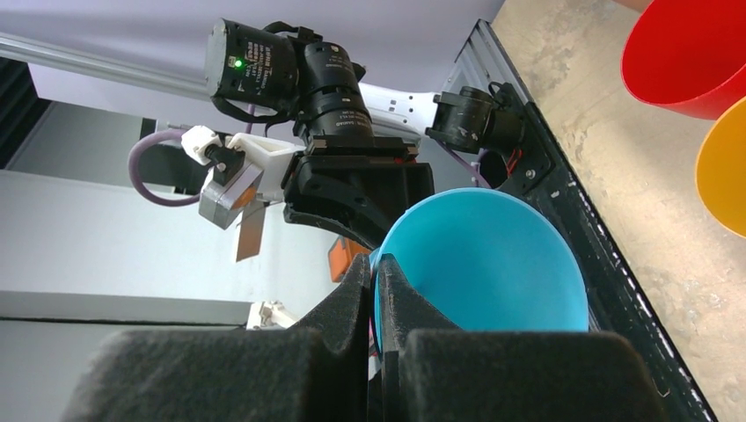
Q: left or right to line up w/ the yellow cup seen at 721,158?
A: Should be right.
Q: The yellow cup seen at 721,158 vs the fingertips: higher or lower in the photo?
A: In the photo, the yellow cup seen at 721,158 appears higher than the fingertips.
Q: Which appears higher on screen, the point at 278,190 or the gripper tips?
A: In the image, the point at 278,190 appears higher than the gripper tips.
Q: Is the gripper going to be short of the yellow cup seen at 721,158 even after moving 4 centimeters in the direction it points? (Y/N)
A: Y
